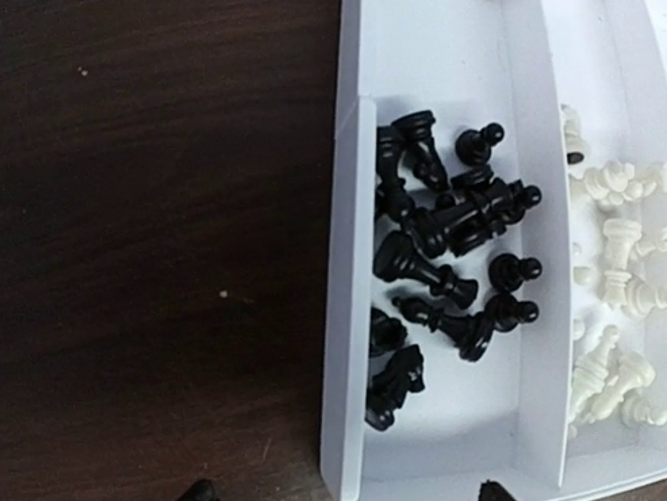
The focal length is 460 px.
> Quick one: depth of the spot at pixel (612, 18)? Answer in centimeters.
21.0 centimeters.
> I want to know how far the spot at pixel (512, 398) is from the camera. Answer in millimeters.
168 millimeters.
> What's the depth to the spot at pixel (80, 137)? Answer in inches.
6.2 inches.
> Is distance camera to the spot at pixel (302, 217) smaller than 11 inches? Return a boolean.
True
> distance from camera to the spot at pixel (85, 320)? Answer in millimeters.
148 millimeters.
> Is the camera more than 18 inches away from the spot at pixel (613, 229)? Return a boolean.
False
